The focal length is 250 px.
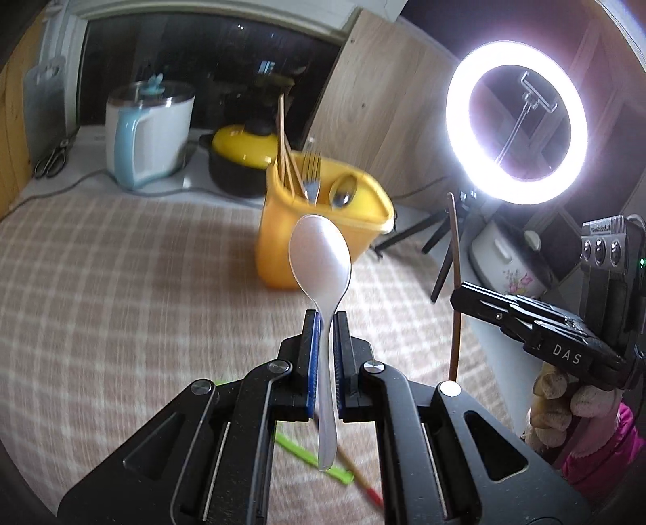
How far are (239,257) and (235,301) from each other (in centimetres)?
7.0

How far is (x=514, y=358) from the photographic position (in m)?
0.411

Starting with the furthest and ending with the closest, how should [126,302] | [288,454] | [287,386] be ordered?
[126,302]
[288,454]
[287,386]

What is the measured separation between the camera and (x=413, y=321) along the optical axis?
37.4cm

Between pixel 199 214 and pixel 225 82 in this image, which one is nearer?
pixel 199 214

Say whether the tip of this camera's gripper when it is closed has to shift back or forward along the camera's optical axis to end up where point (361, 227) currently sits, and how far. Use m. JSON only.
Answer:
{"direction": "forward", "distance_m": 0.115}

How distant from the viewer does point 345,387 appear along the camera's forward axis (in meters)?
0.071

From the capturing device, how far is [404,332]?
1.146ft

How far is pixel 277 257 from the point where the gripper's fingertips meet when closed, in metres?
0.156

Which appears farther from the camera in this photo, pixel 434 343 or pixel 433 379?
pixel 434 343

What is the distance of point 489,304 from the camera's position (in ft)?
0.459

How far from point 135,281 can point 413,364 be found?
38.1 cm

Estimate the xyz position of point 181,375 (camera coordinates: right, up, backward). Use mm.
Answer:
(-140, -118, -195)

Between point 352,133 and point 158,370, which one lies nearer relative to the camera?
point 158,370

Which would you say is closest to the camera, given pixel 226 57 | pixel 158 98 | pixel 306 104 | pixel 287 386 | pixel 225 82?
pixel 287 386

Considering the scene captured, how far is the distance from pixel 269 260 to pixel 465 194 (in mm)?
321

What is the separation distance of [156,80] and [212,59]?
0.561ft

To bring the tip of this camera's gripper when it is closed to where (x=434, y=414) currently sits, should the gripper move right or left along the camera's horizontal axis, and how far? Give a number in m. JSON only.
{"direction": "right", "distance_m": 0.035}

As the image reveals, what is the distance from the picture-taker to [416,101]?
18.10 inches

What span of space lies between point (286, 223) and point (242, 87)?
426 millimetres

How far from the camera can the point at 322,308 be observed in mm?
118

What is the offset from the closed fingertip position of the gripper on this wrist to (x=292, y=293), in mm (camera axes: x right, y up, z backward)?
(-40, -15, -191)

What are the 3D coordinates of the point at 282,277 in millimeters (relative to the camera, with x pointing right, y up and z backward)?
(-51, -27, -302)

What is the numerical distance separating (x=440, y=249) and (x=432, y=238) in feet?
0.412

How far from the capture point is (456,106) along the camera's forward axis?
271mm

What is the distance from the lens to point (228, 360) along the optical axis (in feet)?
0.750

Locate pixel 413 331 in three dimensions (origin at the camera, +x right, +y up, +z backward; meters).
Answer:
(0.139, -0.119, -0.359)
